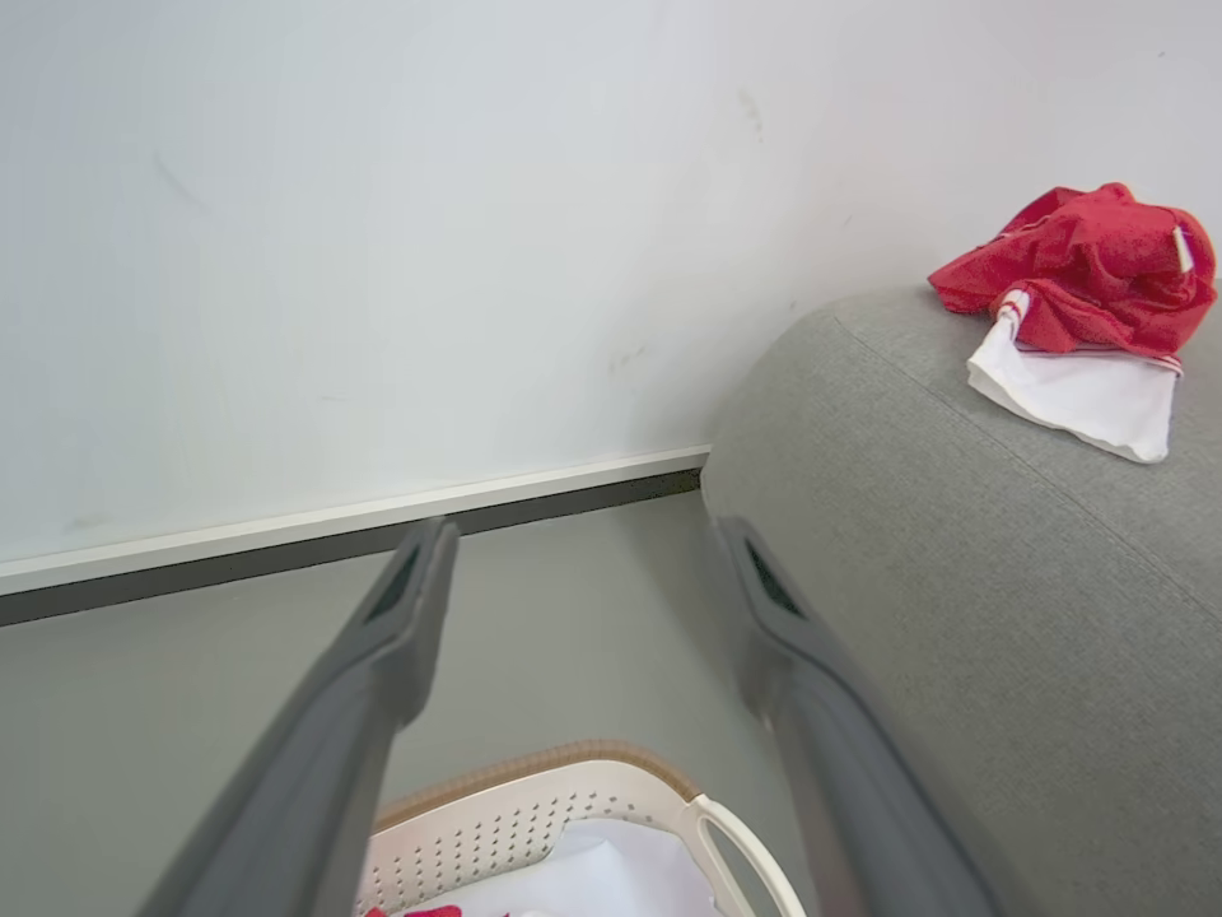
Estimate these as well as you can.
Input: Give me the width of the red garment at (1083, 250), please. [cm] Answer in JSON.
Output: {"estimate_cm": 10.6}
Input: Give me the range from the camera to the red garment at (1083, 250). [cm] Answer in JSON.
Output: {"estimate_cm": 38.3}
